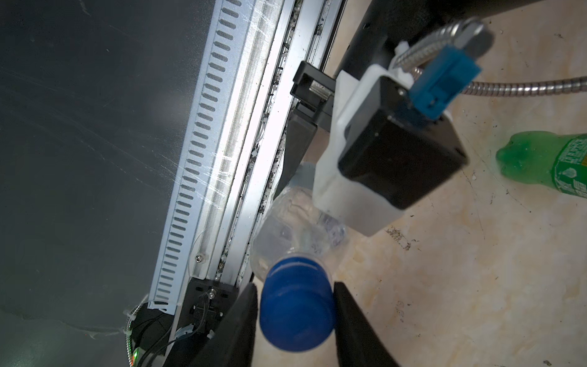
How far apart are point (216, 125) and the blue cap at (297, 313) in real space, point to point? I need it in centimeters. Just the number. 23.1
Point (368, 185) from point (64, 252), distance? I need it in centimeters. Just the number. 41.3
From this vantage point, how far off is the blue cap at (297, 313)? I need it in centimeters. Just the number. 8.1
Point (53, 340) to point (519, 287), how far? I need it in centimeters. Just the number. 74.1
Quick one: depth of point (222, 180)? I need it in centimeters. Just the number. 27.4
